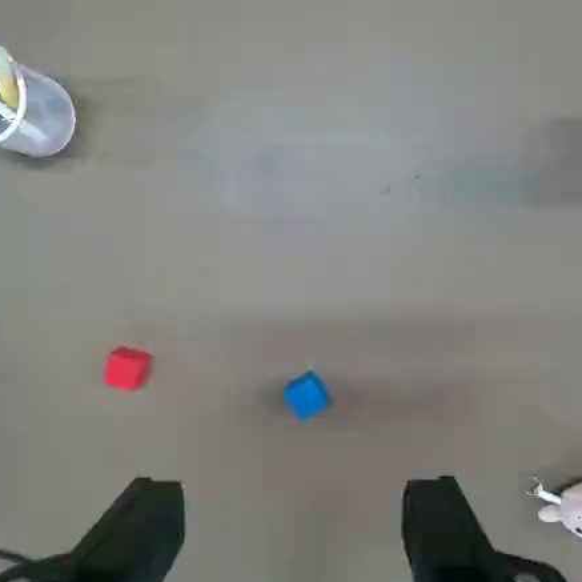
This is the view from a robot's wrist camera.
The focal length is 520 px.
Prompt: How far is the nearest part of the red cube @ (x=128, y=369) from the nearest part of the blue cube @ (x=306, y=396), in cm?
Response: 15

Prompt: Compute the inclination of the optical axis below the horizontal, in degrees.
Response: 82

